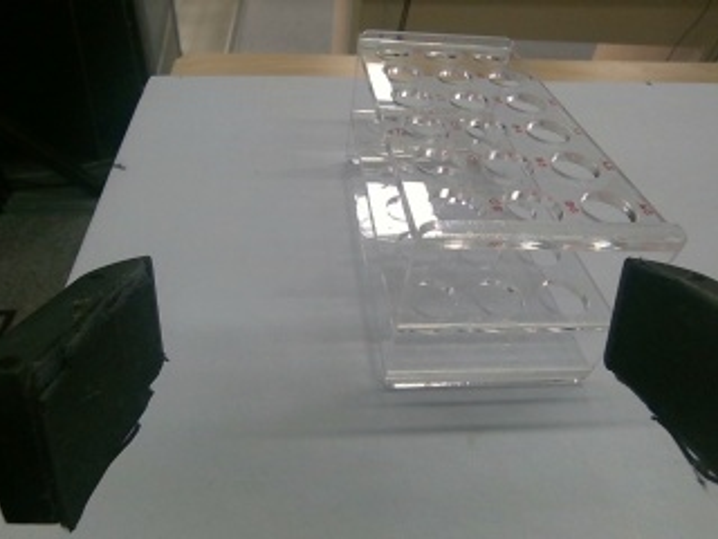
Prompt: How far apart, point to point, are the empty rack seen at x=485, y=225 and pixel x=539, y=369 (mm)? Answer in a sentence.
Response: The direct distance between the empty rack seen at x=485, y=225 and pixel x=539, y=369 works out to 73 mm.

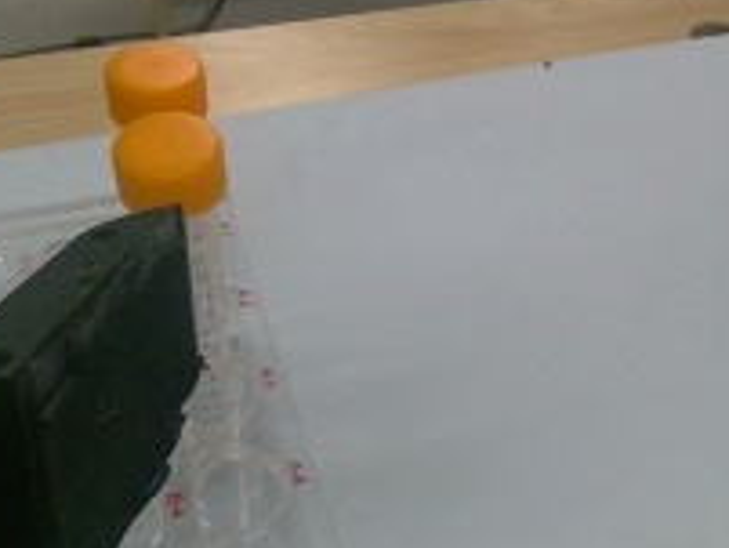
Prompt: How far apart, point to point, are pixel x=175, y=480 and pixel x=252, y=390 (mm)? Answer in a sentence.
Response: The direct distance between pixel x=175, y=480 and pixel x=252, y=390 works out to 25 mm.

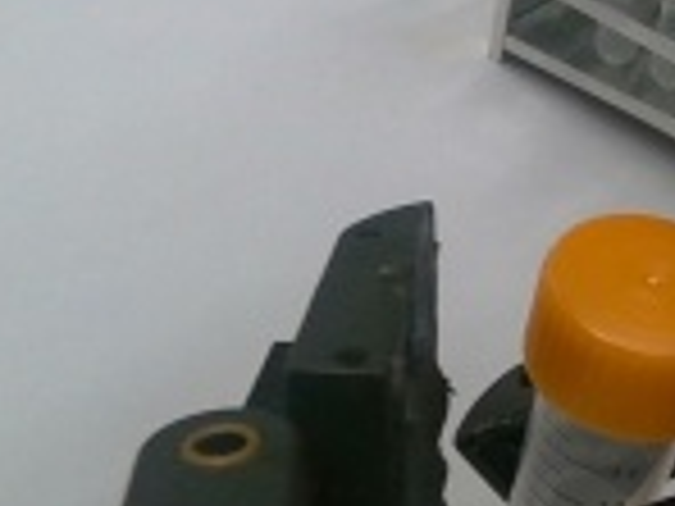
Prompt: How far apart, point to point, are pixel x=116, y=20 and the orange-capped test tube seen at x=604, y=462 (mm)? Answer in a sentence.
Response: The direct distance between pixel x=116, y=20 and the orange-capped test tube seen at x=604, y=462 works out to 315 mm.

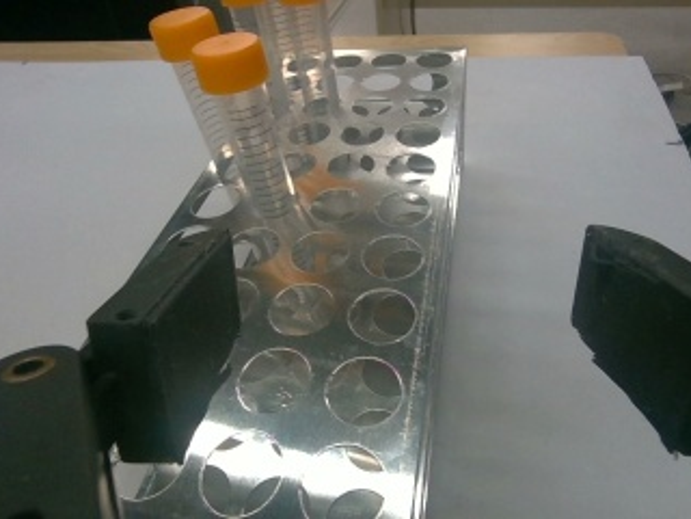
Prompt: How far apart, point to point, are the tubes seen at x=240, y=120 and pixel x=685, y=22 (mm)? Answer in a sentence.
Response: The direct distance between the tubes seen at x=240, y=120 and pixel x=685, y=22 works out to 2479 mm.

